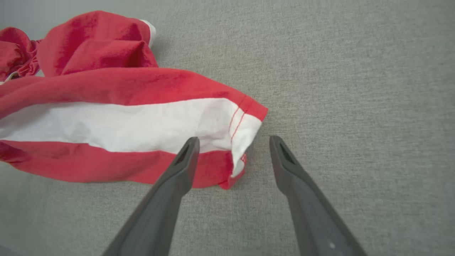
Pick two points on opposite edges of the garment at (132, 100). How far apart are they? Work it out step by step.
Physical size ≈ 16.3 cm
Edges: (129, 180), (137, 19)
Apparent size = √((137 - 129)² + (180 - 19)²) = 161 px
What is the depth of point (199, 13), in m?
0.23
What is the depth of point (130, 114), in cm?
13.3
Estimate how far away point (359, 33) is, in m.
0.15
